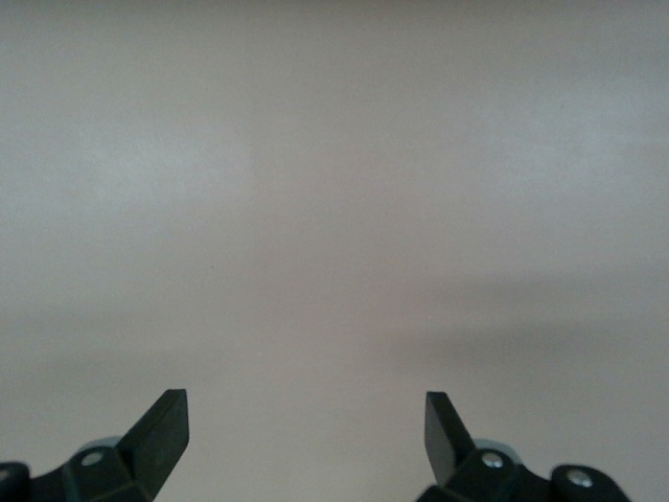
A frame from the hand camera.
**what is distance of pixel [602, 121] to the camera
Roughly is fine.**
0.49 metres

**Compute the depth of pixel [471, 106] in camera coordinates. Roughly is fine.**
0.48 metres

**How far apart are pixel [501, 144] and pixel [602, 121] in real space, point to point? Roughly is fine.**
0.13 metres

